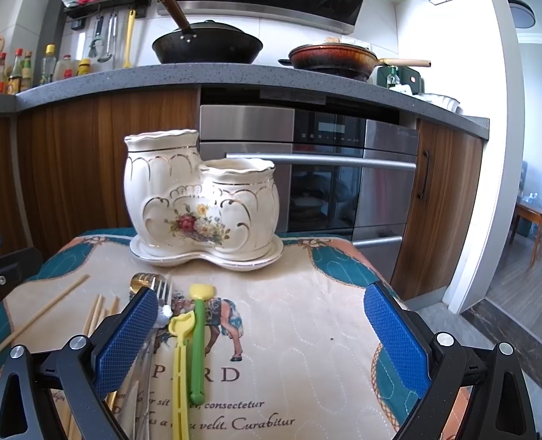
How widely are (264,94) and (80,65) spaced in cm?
84.1

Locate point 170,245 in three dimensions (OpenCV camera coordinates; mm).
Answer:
(-110, 29, 264)

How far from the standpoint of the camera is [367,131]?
22.87 inches

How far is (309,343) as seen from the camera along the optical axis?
0.609 feet

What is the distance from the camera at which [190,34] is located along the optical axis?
0.526m

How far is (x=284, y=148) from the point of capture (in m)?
0.543

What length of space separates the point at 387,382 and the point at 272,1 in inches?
48.70

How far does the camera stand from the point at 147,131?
453 mm

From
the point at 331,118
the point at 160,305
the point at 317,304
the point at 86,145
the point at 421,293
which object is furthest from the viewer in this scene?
the point at 421,293

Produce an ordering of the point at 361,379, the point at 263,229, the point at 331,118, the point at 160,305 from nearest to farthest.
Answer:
the point at 361,379 → the point at 160,305 → the point at 263,229 → the point at 331,118

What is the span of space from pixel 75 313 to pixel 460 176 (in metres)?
1.078

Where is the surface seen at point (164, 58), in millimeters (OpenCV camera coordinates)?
(-325, -499, 619)

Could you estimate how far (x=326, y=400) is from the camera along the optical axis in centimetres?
13.3

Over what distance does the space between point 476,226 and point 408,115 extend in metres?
0.581

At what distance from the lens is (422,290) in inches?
34.95

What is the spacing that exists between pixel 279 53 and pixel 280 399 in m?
1.191

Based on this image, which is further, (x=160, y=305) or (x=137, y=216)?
(x=137, y=216)

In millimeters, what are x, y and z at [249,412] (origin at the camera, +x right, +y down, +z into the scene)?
(-12, 120, 126)

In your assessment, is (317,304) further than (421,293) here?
No

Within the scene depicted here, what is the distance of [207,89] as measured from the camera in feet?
1.632

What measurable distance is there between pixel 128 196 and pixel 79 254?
0.131 metres

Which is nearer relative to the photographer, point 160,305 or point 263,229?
point 160,305

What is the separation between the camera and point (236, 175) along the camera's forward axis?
0.770ft
